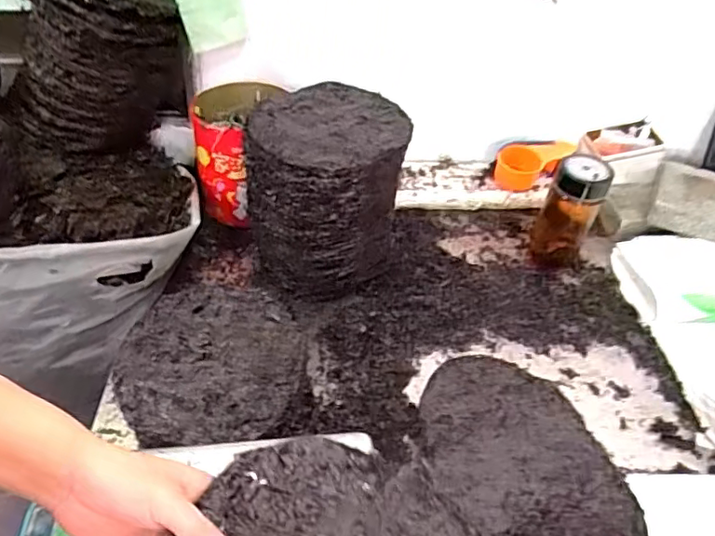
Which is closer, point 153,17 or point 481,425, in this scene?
point 481,425

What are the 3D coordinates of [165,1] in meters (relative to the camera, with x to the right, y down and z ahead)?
(-0.287, -0.398, 0.839)

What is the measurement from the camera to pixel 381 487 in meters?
0.37

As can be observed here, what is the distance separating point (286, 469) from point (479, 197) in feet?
2.52

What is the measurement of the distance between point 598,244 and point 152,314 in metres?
0.78

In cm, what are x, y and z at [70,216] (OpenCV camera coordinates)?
(-38.6, -6.9, 74.8)

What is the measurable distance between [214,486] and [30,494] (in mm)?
110

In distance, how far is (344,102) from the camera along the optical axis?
758 millimetres

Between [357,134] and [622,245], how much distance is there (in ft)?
1.75

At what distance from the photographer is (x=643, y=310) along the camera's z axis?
0.89 meters

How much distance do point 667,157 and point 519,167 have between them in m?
0.26

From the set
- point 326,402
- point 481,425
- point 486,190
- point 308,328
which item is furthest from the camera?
point 486,190

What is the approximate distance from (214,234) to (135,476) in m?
0.61

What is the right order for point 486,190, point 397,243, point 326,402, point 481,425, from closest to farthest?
point 481,425 < point 326,402 < point 397,243 < point 486,190

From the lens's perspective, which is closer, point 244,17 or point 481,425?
point 481,425

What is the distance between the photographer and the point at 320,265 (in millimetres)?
783

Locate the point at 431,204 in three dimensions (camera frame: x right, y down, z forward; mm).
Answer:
(132, -115, 1034)

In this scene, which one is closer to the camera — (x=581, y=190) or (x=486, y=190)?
(x=581, y=190)

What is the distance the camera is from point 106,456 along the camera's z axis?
343 millimetres

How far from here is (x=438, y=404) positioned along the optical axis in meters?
0.70

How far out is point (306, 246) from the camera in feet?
2.48

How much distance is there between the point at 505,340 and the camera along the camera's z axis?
83.9 cm

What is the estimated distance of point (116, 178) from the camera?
836 mm
